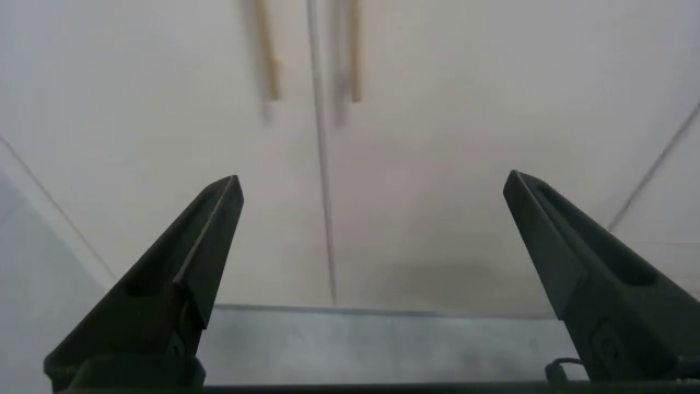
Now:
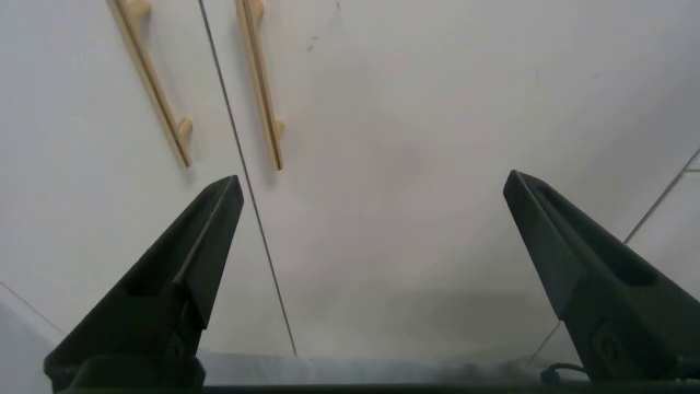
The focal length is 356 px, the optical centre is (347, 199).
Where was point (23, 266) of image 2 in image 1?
[100, 213]
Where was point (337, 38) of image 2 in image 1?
out of view
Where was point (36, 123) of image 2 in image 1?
[147, 67]
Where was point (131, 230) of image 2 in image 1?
[206, 173]
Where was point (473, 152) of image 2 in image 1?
[513, 90]
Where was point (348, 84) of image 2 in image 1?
[417, 28]
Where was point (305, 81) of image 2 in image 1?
[382, 25]
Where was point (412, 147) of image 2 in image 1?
[463, 85]
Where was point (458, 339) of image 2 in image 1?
[484, 284]
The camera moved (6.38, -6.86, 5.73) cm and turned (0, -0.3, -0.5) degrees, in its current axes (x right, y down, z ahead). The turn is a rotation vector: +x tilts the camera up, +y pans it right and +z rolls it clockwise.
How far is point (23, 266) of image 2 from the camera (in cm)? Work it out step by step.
Match in image 1: (100, 213)
Lens distortion: small
Without the rotation = (100, 213) rotated by (0, 0.3, 0.5) degrees = (103, 211)
Parallax in x = 103 - 23 = 80 px
Pixels from centre = 103 - 347 = -244 px
Depth = (focal length * move right - pixels from centre * move ahead) / parallax = (356 * 6.38 - (-244) * 5.73) / 80 = (2271.28 - (-1398.12)) / 80 = 3669.4 / 80 = 45.9 cm
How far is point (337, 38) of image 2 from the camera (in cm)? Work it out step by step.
Match in image 1: out of view, so can't triangulate
Depth ~ 23.2 cm
